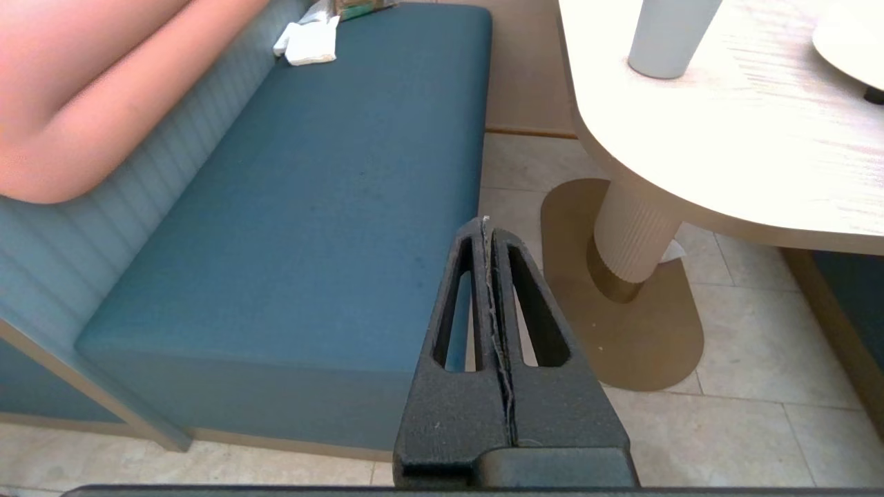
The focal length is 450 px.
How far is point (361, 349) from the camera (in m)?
0.560
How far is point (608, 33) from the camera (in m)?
0.531
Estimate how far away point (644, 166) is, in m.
0.366
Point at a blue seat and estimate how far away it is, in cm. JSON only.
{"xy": [256, 326], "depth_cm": 57.8}
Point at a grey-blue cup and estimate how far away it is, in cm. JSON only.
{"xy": [667, 35], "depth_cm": 43.2}
